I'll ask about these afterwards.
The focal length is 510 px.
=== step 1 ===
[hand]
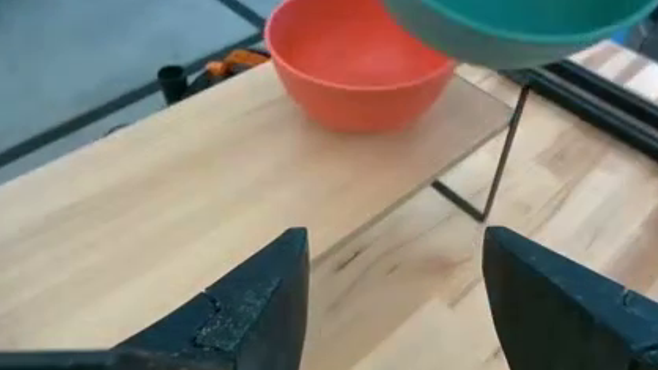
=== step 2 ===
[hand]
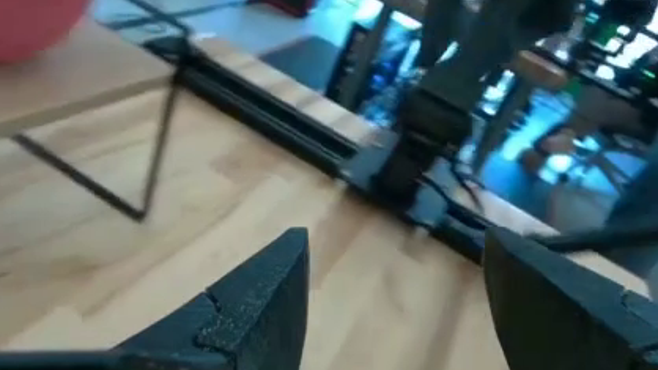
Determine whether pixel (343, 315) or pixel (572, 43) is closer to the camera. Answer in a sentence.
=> Out of pixel (343, 315) and pixel (572, 43), closest to the camera is pixel (343, 315).
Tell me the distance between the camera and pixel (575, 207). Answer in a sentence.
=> Along the camera's viewing axis, pixel (575, 207) is 301.3 cm out.
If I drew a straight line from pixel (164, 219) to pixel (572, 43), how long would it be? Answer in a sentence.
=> The 3D distance between pixel (164, 219) and pixel (572, 43) comes to 196.5 cm.
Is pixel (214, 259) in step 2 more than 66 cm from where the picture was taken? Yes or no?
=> no
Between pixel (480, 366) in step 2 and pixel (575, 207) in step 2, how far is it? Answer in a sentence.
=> Pixel (575, 207) in step 2 and pixel (480, 366) in step 2 are 288.4 cm apart.
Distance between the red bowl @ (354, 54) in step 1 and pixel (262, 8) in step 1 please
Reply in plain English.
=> Straight-line distance, the red bowl @ (354, 54) in step 1 to pixel (262, 8) in step 1: 220.0 cm.
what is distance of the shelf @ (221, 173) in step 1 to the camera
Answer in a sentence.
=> Judging by eye, the shelf @ (221, 173) in step 1 is 38.6 cm from the camera.
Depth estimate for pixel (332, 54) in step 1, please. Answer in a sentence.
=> From where the picture was taken, pixel (332, 54) in step 1 is about 43.1 cm away.
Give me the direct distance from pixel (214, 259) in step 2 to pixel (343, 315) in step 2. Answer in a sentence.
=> The distance from pixel (214, 259) in step 2 to pixel (343, 315) in step 2 is 12.5 cm.
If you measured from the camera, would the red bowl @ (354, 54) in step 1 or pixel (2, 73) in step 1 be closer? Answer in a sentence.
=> Out of the red bowl @ (354, 54) in step 1 and pixel (2, 73) in step 1, closest to the camera is the red bowl @ (354, 54) in step 1.
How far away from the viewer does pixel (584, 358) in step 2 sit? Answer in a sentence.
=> Seen from the camera, pixel (584, 358) in step 2 lies at a depth of 6.8 cm.
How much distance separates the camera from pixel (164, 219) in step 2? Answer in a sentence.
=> Measured from the camera, pixel (164, 219) in step 2 is 47.6 cm away.
